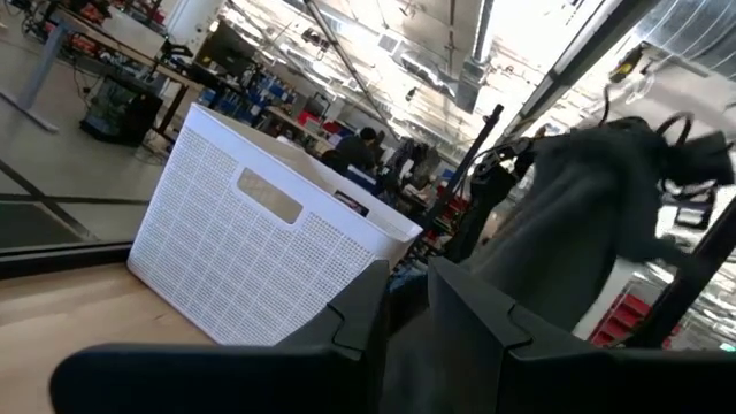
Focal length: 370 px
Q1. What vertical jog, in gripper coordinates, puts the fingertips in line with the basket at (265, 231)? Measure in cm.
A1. 10.6 cm down.

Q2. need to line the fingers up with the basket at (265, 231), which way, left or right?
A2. Left.

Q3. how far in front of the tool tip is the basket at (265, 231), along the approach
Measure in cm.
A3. 27.8 cm forward.

